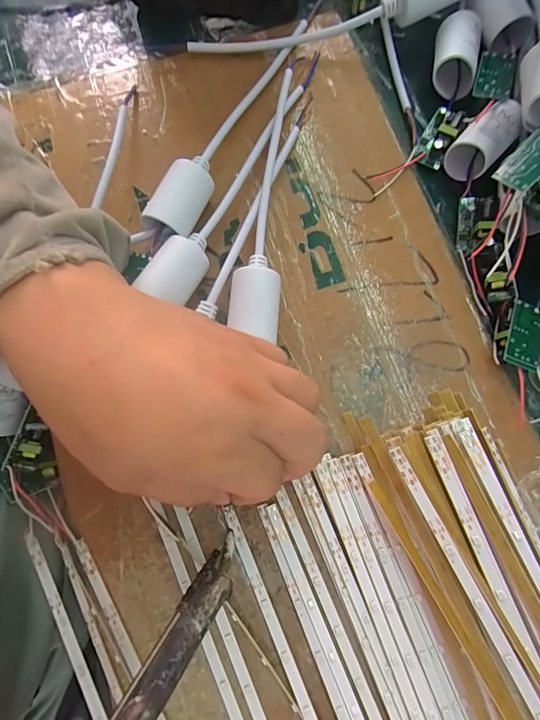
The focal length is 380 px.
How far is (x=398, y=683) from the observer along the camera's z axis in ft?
0.619

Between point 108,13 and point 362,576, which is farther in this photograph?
point 108,13

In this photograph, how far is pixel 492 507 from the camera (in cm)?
18.2

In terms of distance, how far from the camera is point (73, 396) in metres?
0.137

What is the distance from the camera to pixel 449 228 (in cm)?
24.4

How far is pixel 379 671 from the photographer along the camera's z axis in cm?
19.2

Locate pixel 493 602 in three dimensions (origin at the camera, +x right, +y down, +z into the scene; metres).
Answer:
(0.103, 0.112, 0.175)

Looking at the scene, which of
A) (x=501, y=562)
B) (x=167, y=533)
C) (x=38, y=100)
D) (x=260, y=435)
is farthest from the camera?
(x=38, y=100)

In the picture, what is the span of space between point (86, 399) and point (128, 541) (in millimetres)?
113

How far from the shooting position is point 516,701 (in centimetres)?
17.3

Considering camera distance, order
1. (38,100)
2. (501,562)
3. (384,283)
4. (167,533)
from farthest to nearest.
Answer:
(38,100)
(384,283)
(167,533)
(501,562)

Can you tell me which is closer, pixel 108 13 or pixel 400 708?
pixel 400 708

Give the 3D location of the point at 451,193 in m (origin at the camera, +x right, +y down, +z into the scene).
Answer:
(0.119, -0.109, 0.249)

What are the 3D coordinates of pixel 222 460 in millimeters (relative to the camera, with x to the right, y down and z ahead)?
(-18, 38, 143)

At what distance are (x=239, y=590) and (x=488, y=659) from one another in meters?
0.122

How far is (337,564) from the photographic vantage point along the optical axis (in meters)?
0.201

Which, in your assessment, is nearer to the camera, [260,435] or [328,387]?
[260,435]

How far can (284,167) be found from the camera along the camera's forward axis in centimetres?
24.7

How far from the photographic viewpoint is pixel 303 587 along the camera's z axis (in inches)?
7.81

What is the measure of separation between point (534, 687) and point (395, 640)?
59mm

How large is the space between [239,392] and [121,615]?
145 millimetres

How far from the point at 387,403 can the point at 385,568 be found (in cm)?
8.7

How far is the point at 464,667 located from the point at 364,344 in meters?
0.169
